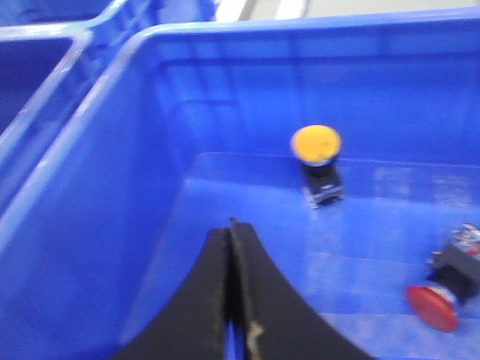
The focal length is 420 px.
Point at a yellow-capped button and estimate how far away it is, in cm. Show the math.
Position in the image: (315, 143)
Opposite edges: (292, 144), (340, 144)
Apparent size = 340 - 292 = 48 px
Actual size ~ 3.7 cm
Distance from the camera = focal length * actual size / apparent size = 420 * 3.7 / 48 = 32.4 cm
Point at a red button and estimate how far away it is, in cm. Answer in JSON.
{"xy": [435, 310], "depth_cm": 27.4}
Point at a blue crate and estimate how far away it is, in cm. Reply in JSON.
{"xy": [18, 82], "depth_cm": 43.7}
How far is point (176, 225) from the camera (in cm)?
39.6
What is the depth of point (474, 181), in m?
0.352
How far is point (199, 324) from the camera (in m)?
0.071
